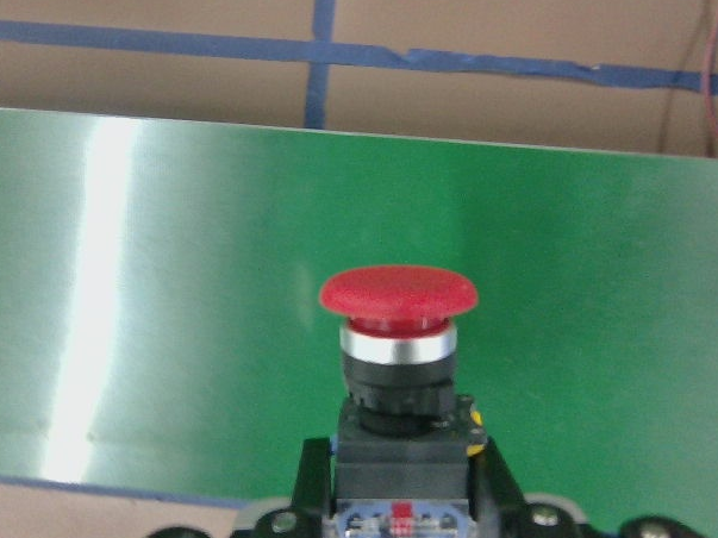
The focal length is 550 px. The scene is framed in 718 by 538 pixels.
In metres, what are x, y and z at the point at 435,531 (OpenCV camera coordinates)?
(0.019, 0.066, 0.140)

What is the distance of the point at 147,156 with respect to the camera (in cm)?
21.0

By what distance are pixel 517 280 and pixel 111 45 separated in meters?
0.222

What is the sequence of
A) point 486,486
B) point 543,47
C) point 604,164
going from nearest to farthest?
point 486,486 → point 604,164 → point 543,47

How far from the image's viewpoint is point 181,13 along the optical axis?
0.266m

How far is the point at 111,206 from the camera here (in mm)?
214

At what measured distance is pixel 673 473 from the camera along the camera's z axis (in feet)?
0.724

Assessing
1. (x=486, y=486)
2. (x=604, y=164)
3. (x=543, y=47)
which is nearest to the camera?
(x=486, y=486)

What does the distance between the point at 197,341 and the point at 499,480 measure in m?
0.136

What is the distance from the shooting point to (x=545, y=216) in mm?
209

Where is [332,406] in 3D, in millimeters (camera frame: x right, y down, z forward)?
(-11, 55, 222)

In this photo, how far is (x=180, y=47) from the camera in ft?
0.880

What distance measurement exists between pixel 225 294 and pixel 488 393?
0.111m

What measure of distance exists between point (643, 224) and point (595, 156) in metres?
0.032

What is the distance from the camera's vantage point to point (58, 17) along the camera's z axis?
0.268 m

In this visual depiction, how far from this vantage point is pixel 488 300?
0.705 ft

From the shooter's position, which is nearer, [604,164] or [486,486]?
[486,486]

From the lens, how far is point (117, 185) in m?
0.212

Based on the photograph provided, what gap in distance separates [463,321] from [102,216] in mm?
146

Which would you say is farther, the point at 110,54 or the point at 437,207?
the point at 110,54

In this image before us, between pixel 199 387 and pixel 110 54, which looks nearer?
pixel 199 387

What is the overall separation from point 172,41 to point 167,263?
121 millimetres

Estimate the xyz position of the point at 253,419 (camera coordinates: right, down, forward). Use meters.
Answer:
(-0.043, 0.061, 0.223)
